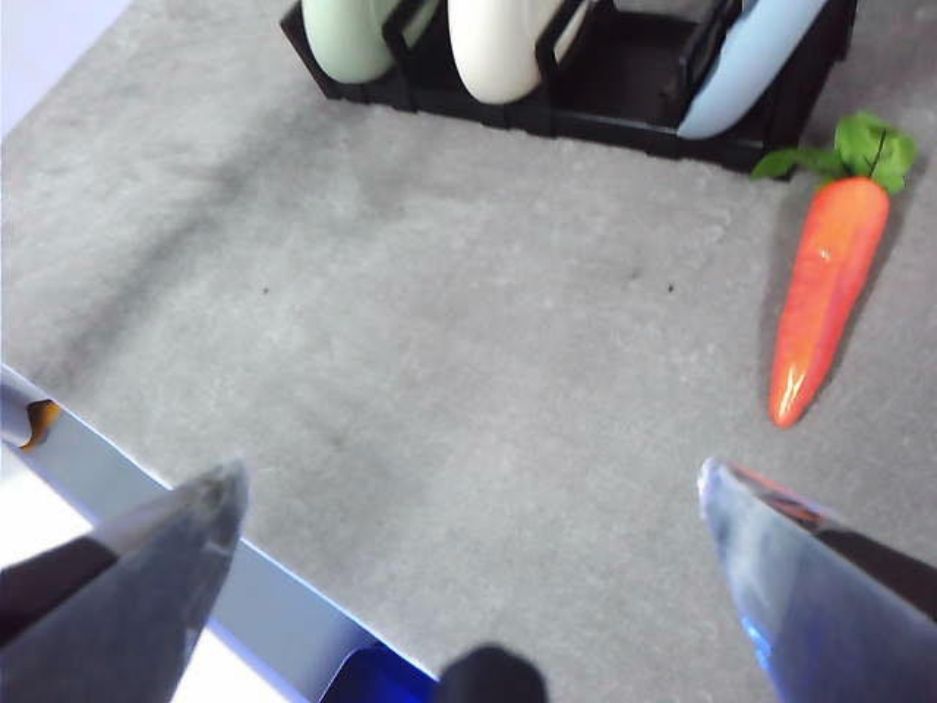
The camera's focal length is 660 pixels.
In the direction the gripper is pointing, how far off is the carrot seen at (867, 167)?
0.265 metres
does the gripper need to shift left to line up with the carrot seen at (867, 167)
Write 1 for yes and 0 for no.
0
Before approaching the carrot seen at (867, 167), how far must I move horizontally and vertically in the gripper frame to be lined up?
0.216 metres to the right and 0.033 metres up
